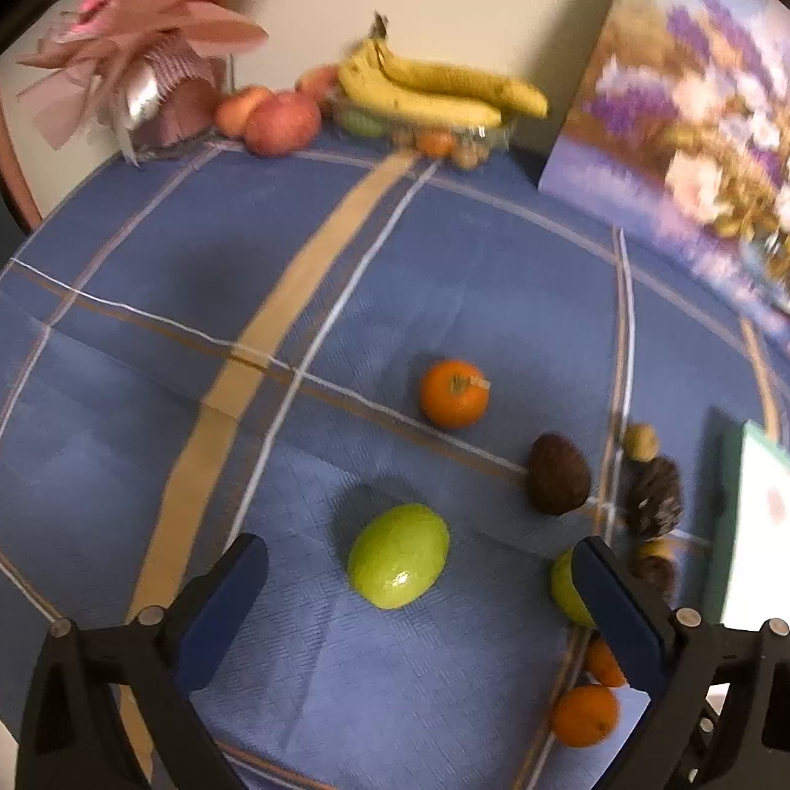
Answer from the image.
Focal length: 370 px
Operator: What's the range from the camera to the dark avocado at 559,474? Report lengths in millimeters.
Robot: 171 millimeters.
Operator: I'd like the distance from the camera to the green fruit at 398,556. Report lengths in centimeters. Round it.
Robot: 14 centimeters.
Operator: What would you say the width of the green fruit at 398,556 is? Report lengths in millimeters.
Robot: 38 millimeters.
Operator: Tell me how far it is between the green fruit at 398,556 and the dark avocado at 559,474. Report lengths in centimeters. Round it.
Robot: 9 centimeters.
